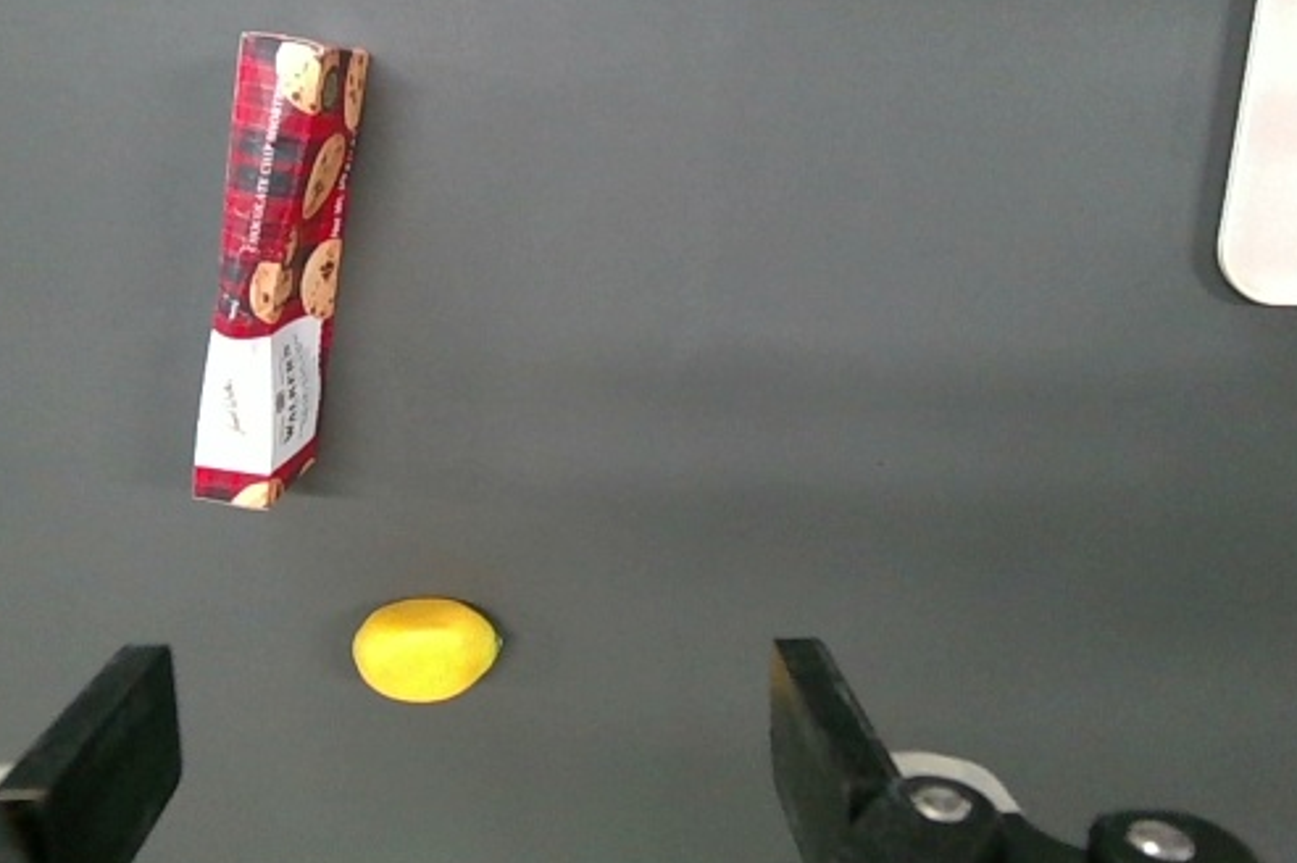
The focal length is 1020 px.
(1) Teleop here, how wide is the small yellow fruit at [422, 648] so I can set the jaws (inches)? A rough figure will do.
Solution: about 2 in
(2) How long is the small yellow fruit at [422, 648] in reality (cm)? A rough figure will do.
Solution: about 8 cm
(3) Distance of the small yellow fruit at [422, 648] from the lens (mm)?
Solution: about 561 mm
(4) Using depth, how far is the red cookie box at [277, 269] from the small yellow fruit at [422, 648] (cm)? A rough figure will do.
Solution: about 23 cm
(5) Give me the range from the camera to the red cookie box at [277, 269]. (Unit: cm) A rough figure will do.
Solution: about 49 cm
